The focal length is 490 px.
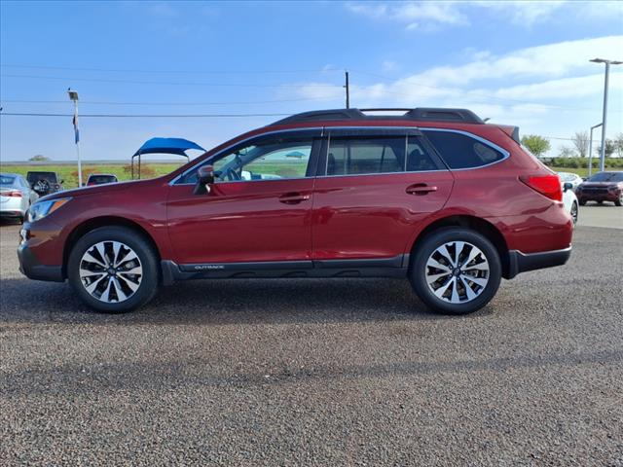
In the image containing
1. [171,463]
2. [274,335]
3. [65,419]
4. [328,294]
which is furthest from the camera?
[328,294]

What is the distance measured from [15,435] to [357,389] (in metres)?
1.84

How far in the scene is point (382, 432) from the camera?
246cm

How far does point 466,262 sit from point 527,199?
2.57ft

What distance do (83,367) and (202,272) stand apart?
142 cm

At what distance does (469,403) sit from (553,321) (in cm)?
194

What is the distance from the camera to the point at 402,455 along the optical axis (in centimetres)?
226

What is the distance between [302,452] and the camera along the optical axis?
2.29 m

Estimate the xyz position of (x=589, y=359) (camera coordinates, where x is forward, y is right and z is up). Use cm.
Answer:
(341, 194, -88)

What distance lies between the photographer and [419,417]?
261 cm

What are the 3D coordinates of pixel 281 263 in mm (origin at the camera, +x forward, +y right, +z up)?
(4477, -273, -273)

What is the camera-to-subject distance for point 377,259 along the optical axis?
4.49 metres

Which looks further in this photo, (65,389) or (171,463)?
(65,389)

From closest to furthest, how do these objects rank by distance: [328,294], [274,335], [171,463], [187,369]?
[171,463] → [187,369] → [274,335] → [328,294]

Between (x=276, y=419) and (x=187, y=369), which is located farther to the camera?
(x=187, y=369)

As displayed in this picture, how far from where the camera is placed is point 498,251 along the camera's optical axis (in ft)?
15.1

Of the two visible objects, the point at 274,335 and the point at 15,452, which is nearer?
the point at 15,452

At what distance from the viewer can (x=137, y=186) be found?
15.0 feet

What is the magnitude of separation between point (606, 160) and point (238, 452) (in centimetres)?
9089

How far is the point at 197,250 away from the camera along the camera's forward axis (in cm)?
449

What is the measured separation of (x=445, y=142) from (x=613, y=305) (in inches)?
90.6

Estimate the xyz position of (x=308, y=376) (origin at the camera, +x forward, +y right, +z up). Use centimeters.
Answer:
(315, -2, -92)

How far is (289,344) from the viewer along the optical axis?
372 cm
